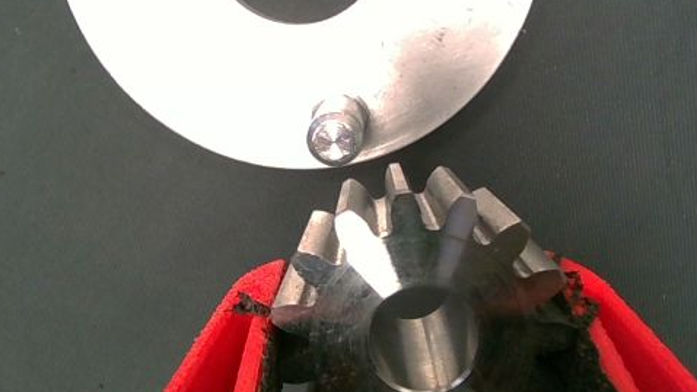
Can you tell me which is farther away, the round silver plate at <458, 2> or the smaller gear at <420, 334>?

The round silver plate

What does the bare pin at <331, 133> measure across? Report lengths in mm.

About 14 millimeters

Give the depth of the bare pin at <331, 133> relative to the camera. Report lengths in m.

About 0.145 meters

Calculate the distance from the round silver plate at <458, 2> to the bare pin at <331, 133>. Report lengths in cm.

About 5.3 centimeters

